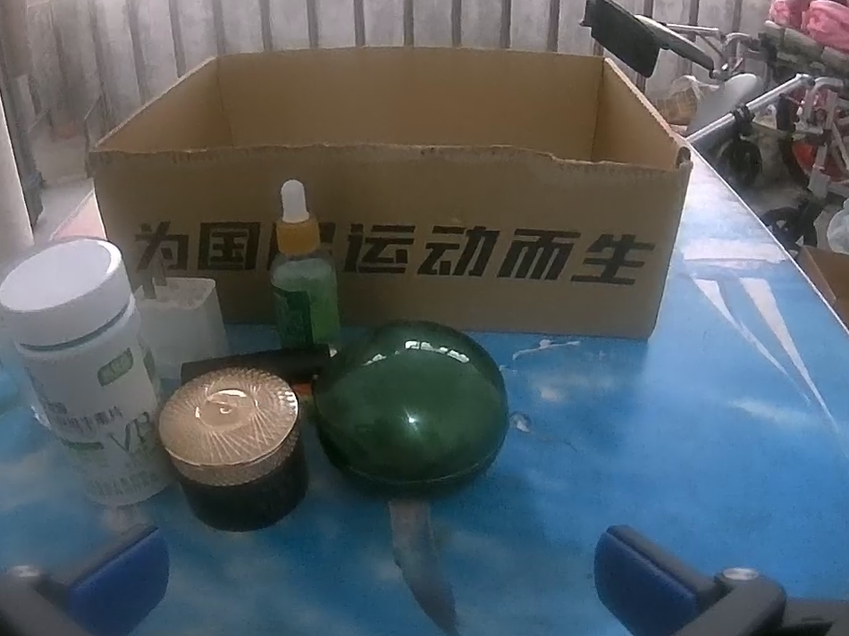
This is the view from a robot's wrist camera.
[request] If the image is split into two equal columns numbered 0 and 1 from the right, which holds the white pill bottle at 68,303, column 0 or column 1?
[reply] column 1
[request] To group a napkin with the white pill bottle at 68,303, which side of the photo, right or left, should it be placed on?
[reply] left
